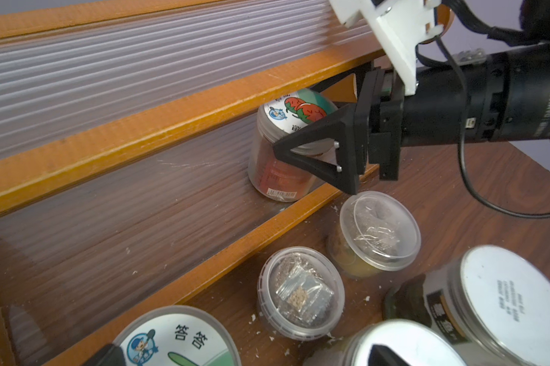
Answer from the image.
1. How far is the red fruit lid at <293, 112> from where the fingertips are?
Around 20.2 centimetres, I'd say.
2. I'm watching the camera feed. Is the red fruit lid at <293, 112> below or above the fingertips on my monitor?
The red fruit lid at <293, 112> appears above the fingertips in the camera image.
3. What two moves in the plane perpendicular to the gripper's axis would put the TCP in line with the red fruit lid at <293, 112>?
The gripper should go 4.9 centimetres to the right and 4.7 centimetres up.
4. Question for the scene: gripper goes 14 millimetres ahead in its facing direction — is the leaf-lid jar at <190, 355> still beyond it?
yep
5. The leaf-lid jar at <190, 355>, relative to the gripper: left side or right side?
Left, as far as I can tell.
